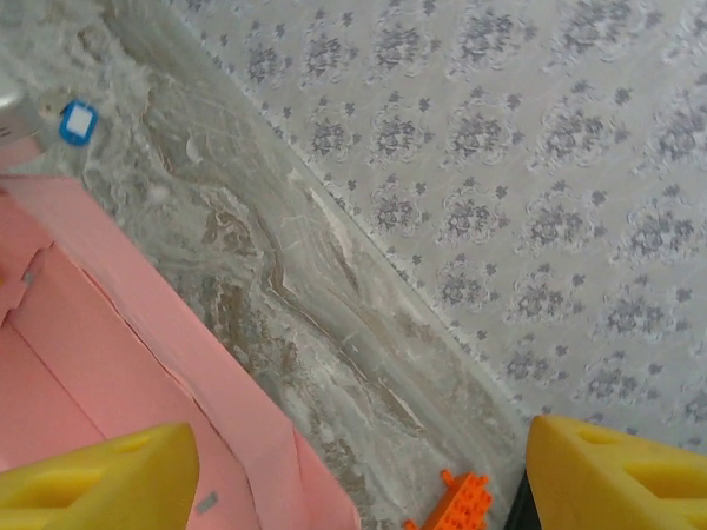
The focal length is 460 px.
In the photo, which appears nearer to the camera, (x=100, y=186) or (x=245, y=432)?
(x=245, y=432)

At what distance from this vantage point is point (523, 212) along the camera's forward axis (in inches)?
17.80

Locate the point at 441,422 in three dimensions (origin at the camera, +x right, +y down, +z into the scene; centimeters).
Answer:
(8.7, 15.5, 45.0)

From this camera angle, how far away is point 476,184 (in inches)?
18.30

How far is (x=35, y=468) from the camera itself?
73mm

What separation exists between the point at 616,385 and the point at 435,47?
1.276ft

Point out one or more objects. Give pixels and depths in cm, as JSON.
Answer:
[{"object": "box wall", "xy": [85, 325], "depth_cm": 20.7}, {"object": "orange toy brick", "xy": [450, 521], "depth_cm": 36.8}]

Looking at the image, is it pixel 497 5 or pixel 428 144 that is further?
pixel 428 144

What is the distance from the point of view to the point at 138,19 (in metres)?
0.505

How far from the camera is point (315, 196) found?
0.520 m

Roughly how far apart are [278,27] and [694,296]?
1.616 feet

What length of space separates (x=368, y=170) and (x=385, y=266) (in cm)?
11.1

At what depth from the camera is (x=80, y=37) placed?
444 mm

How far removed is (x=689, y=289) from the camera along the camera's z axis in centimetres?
40.2

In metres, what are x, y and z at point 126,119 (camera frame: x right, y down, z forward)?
(-0.209, -0.134, 0.423)

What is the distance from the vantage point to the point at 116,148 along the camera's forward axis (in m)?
0.400

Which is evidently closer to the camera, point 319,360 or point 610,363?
point 319,360

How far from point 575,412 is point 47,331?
1.682ft
